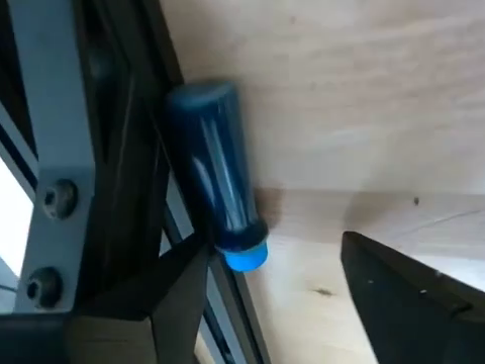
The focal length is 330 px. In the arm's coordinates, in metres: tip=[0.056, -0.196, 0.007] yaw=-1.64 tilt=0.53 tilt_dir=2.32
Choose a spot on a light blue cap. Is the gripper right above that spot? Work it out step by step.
Light blue cap: pixel (247, 257)
Where the gripper would land: (292, 196)
Error right in the picture ≈ -0.009 m
Error up in the picture ≈ -0.012 m
Picture right, in the arm's axes = (cos(yaw), sin(yaw)) = (cos(-1.64), sin(-1.64)) = (-0.069, -0.998)
Picture up, in the arm's axes = (-sin(yaw), cos(yaw)) = (0.998, -0.069)
Move = error right × picture right + error up × picture up = -0.009 × (-0.069, -0.998) + (-0.012) × (0.998, -0.069) = (-0.011, 0.010) m
New position = tip + move = (0.056, -0.196) + (-0.011, 0.010) = (0.045, -0.186) m
Distance to move = √((-0.011)² + 0.010²) = 0.015 m
Lined up (within 0.02 m)? 0.015 < 0.02, so yes
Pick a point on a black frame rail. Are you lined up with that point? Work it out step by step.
Black frame rail: pixel (58, 121)
Where the gripper would land: (292, 196)
Error right in the picture ≈ -0.046 m
Error up in the picture ≈ 0.050 m
Picture right, in the arm's axes = (cos(yaw), sin(yaw)) = (cos(-1.64), sin(-1.64)) = (-0.069, -0.998)
Picture up, in the arm's axes = (-sin(yaw), cos(yaw)) = (0.998, -0.069)
Move = error right × picture right + error up × picture up = -0.046 × (-0.069, -0.998) + 0.050 × (0.998, -0.069) = (0.053, 0.042) m
New position = tip + move = (0.056, -0.196) + (0.053, 0.042) = (0.109, -0.154) m
Distance to move = √(0.053² + 0.042²) = 0.068 m
Lined up (within 0.02 m)? 0.068 ≥ 0.02, so no
